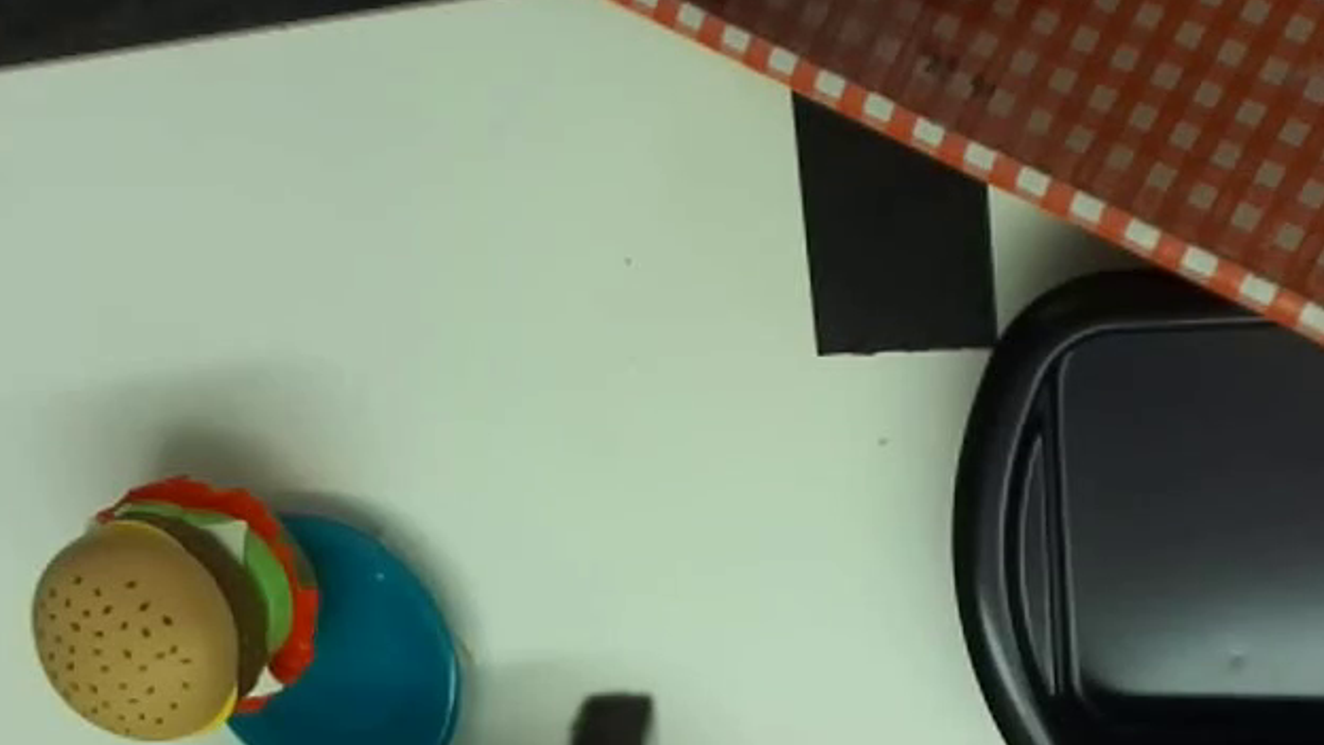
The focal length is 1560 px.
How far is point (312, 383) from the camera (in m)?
0.476
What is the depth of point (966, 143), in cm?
27.5
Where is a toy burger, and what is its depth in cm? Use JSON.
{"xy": [179, 588], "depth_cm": 43.9}
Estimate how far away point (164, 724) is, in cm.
45.4
